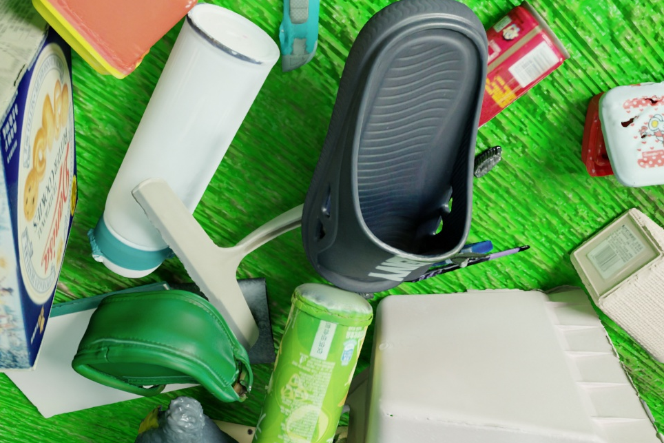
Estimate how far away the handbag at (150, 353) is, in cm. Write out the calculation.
Edges: (71, 362), (252, 374)
Actual size across the view ≈ 15.6 cm
Size in the image = √((252 − 71)² + (374 − 362)²) = 181 px
Focal length ≈ 630 px
Distance = focal length × actual size / size in the image = 630 × 15.6 / 181 = 54.3 cm
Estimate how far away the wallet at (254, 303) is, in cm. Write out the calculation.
Edges: (169, 287), (266, 287)
Actual size across the view ≈ 9.6 cm
Size in the image = 266 − 169 = 97 px
Distance = focal length × actual size / size in the image = 630 × 9.6 / 97 = 62.4 cm
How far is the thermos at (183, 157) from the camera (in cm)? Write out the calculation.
Edges: (242, 15), (114, 272)
Actual size across the view ≈ 21.7 cm
Size in the image = √((242 − 114)² + (272 − 15)²) = 287 px
Distance = focal length × actual size / size in the image = 630 × 21.7 / 287 = 47.6 cm
